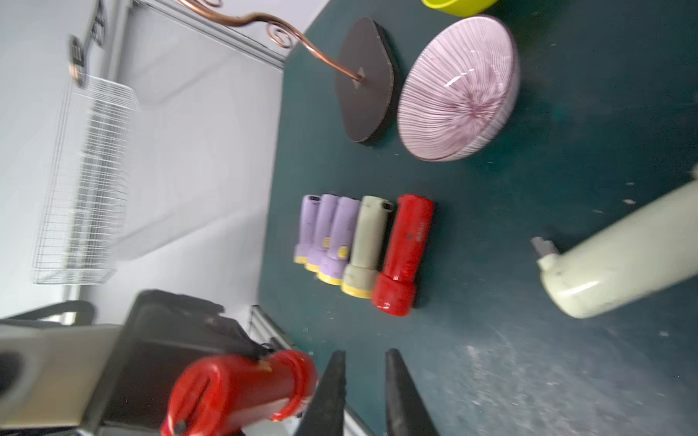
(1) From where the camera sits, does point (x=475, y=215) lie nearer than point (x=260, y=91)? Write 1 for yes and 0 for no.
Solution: 1
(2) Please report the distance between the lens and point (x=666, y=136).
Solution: 15.1 centimeters
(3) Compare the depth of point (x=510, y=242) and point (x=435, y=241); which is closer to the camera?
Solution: Point (x=510, y=242)
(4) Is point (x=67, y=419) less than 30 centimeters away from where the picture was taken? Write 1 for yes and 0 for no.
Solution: 1
